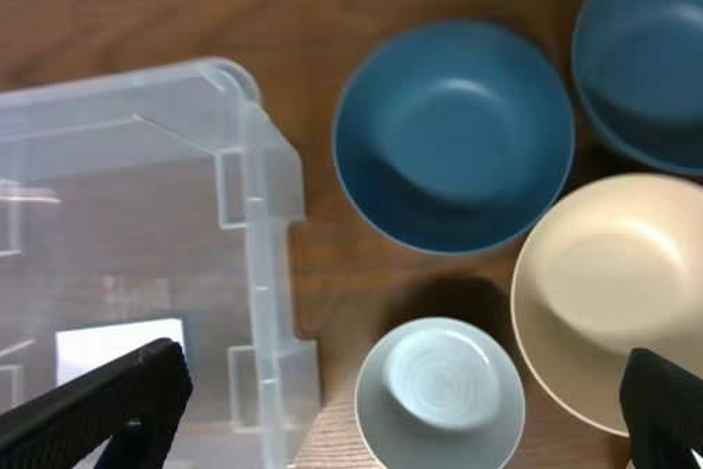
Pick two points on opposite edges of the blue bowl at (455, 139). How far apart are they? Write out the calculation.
True span ≈ 17.0 cm
Edges: (333, 137), (573, 137)
Span in the image = 573 − 333 = 240 px
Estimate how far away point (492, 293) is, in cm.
36.6
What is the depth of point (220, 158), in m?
0.403
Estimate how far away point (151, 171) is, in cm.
41.1
